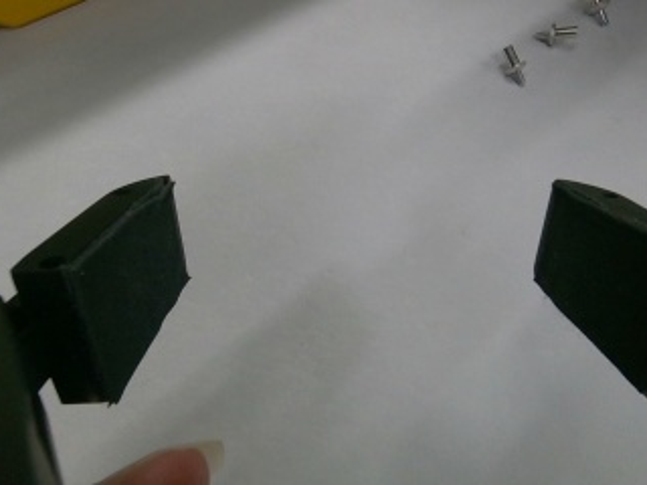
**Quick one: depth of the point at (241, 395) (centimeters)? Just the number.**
13.2

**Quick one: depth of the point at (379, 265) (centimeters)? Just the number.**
15.0

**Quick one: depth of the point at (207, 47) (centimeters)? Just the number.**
19.7

